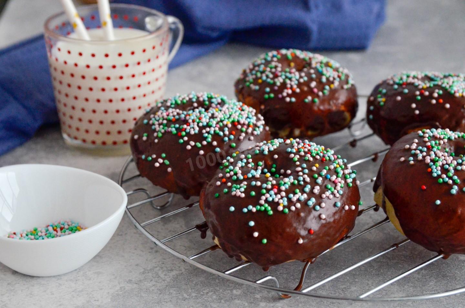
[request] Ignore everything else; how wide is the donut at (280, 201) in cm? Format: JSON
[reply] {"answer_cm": 8.3}
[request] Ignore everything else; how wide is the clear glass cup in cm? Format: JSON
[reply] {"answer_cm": 10.7}
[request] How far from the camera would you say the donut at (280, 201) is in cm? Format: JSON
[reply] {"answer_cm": 42.0}
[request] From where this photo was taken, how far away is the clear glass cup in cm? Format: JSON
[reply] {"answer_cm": 53.6}
